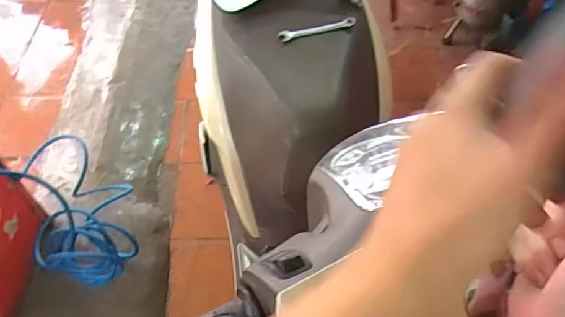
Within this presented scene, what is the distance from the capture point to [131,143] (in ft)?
5.69

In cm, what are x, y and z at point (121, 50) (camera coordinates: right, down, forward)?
(-66.5, -44.5, 195.4)

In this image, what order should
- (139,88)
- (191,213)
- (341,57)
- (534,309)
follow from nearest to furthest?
(534,309), (341,57), (191,213), (139,88)

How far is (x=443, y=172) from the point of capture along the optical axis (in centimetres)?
22.1

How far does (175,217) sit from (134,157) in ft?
0.88

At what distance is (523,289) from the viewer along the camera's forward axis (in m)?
0.34

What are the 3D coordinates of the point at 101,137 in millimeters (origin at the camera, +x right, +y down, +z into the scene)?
(-662, -76, 1732)

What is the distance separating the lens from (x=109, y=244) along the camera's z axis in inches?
50.38

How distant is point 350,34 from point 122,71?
122.3 centimetres

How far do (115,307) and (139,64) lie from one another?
1005mm

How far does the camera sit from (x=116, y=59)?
192.4cm

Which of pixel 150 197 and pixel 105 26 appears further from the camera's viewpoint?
pixel 105 26

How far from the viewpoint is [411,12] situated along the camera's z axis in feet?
7.22

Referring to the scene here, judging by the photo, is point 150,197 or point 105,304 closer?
point 105,304

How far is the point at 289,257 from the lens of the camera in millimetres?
335

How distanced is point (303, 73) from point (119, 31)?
1.44m

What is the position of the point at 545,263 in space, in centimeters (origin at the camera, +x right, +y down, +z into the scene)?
(18.1, 7.2, 32.7)

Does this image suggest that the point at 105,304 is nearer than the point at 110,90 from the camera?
Yes

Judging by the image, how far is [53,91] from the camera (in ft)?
6.55

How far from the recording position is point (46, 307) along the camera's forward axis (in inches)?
55.01

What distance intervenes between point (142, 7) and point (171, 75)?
1.330 feet

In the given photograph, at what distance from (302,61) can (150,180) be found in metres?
0.98

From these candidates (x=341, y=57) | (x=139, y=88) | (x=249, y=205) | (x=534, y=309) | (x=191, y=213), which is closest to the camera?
(x=534, y=309)
